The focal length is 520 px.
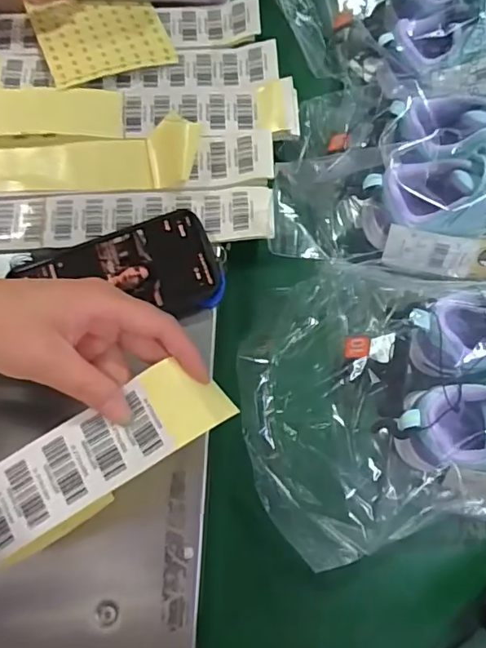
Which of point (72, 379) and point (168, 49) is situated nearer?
point (72, 379)

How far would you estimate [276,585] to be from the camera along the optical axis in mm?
410

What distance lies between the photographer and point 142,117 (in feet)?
1.621

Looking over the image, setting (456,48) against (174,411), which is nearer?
(174,411)

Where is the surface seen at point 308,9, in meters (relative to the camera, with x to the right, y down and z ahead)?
(0.061, -0.278, 0.455)

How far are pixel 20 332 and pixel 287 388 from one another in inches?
6.81

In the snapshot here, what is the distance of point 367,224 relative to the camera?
454 millimetres

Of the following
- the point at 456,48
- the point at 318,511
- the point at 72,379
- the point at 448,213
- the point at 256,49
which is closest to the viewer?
the point at 72,379

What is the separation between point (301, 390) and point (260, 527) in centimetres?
12.6

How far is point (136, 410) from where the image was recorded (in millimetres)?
326

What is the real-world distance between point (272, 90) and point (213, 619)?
46.0 centimetres

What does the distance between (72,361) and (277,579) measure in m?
0.237

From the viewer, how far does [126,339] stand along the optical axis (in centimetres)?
33.3

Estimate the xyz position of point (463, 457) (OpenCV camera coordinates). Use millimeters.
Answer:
(164, 99, 369)

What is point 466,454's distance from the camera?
0.369 metres

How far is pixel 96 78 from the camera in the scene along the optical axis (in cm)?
50.4

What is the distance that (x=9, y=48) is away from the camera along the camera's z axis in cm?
53.2

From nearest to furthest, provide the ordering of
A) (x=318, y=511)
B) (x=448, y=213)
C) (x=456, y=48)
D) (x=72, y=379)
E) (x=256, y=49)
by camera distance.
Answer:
(x=72, y=379), (x=318, y=511), (x=448, y=213), (x=456, y=48), (x=256, y=49)

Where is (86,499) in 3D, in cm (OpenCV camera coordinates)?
(-8.7, 10.1, 32.0)

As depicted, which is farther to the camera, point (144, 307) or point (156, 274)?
point (156, 274)

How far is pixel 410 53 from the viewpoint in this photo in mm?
469

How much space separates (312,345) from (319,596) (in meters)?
0.194

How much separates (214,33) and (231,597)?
516 millimetres
